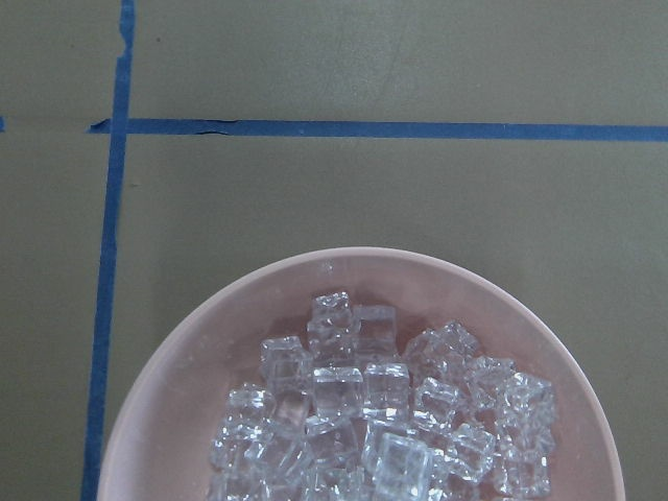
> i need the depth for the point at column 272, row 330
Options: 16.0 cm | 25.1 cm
25.1 cm
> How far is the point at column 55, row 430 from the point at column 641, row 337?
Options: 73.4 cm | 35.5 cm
35.5 cm
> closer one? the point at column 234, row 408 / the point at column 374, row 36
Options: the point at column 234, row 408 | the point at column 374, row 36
the point at column 234, row 408
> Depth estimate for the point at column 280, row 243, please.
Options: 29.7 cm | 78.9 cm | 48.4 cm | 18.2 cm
29.7 cm
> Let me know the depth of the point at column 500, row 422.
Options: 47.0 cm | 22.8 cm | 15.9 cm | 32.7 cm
22.8 cm
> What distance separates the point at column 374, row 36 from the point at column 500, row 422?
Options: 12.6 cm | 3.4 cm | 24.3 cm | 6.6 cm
24.3 cm
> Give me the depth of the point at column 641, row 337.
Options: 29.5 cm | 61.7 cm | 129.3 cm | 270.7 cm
29.5 cm
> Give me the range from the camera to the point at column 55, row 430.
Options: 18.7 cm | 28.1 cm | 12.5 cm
28.1 cm
